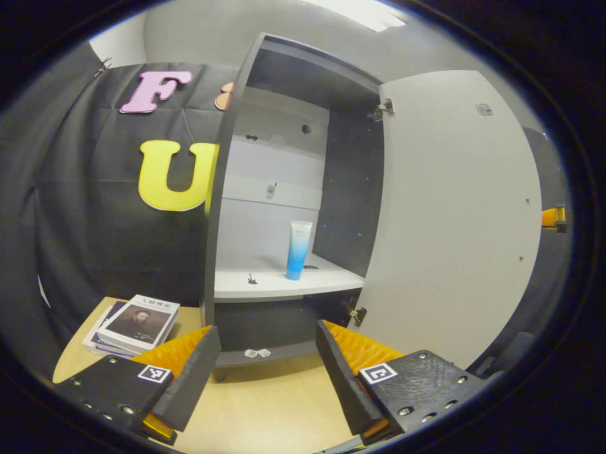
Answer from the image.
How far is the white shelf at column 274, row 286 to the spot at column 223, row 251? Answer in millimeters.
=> Just about 257 mm.
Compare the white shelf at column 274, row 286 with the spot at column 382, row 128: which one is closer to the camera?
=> The white shelf at column 274, row 286.
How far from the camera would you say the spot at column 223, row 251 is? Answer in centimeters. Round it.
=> 57 cm, roughly.
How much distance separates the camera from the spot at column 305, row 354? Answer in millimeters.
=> Around 456 mm.
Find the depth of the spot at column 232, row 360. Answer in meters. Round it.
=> Around 0.36 m.
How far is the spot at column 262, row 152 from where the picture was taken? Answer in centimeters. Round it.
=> Depth: 63 cm.
